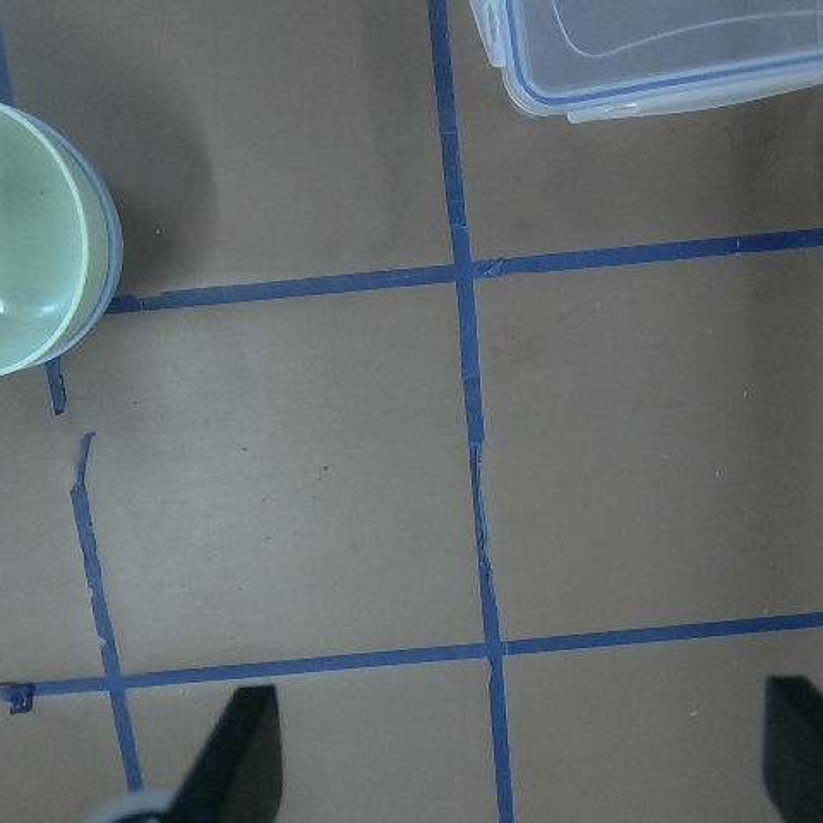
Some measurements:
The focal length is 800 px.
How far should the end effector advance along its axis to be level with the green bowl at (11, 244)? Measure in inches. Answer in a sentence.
Looking down the gripper's axis, the fingertips are behind the green bowl at (11, 244) by 11.9 in.
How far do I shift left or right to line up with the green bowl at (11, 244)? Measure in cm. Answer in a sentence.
To line the gripper up with the green bowl at (11, 244), it needs to move 26.5 cm to the left.
